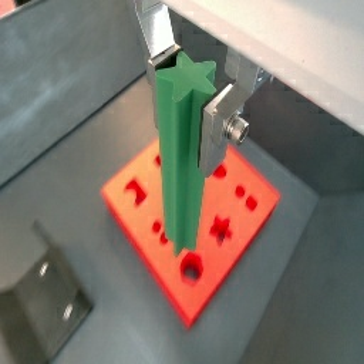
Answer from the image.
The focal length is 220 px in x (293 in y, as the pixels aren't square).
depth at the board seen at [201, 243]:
35.9 cm
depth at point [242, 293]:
37.5 cm
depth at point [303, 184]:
47.1 cm
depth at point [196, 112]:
12.3 cm
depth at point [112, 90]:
57.8 cm
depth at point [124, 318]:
35.8 cm
